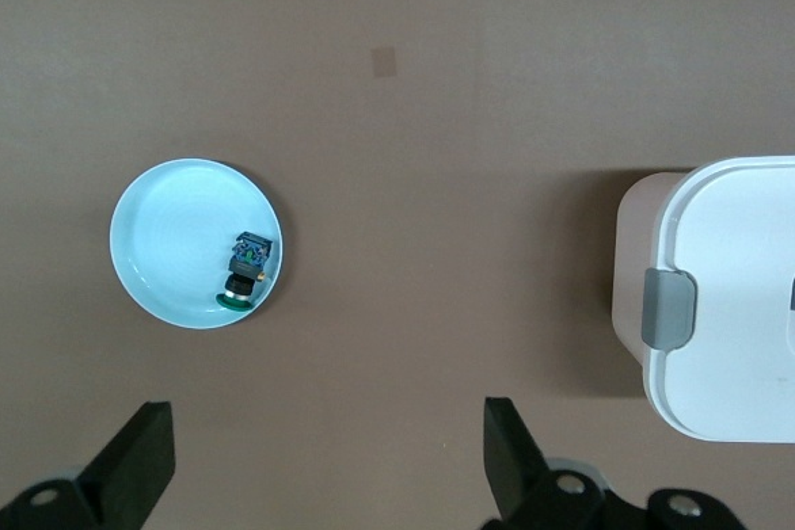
Question: Estimate how far from the lens the light blue plate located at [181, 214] is. Answer in m. No need to be exact.
Answer: 0.57

Question: Quick one: lateral offset from the jaws to the light blue plate in m? No need to be exact. Use signs: + is right.
Answer: -0.19

Question: Report the light blue plate's offset above or below the gripper's aim line in the gripper's frame. Answer in m. No need to be exact. Count down as positive.
Answer: -0.02

